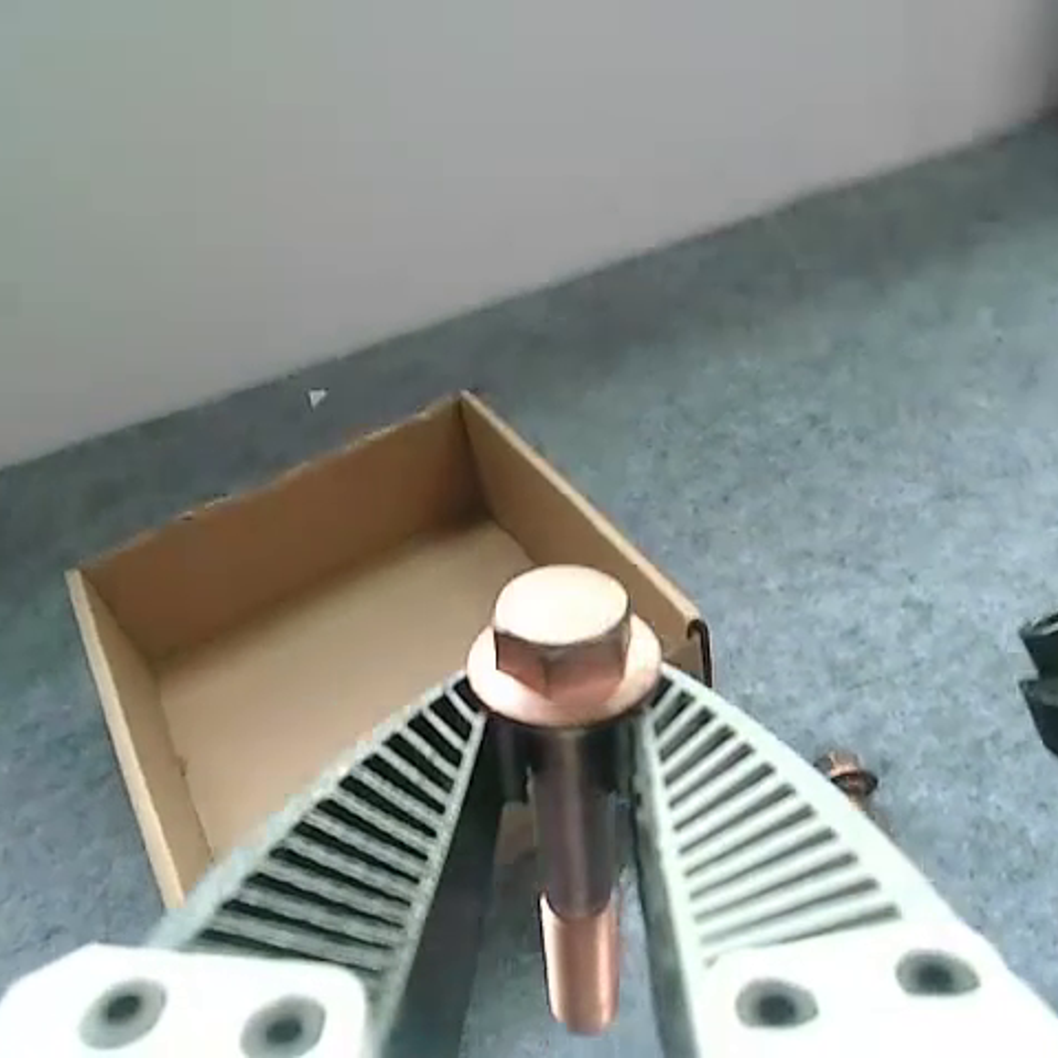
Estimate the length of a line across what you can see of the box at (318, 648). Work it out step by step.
Actual span ≈ 15.3 cm
Endpoints: (114, 735), (611, 525)
Span in the image = √((611 - 114)² + (735 - 525)²) = 540 px
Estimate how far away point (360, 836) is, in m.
0.096
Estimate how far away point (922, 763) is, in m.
0.294
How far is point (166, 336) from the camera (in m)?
0.466
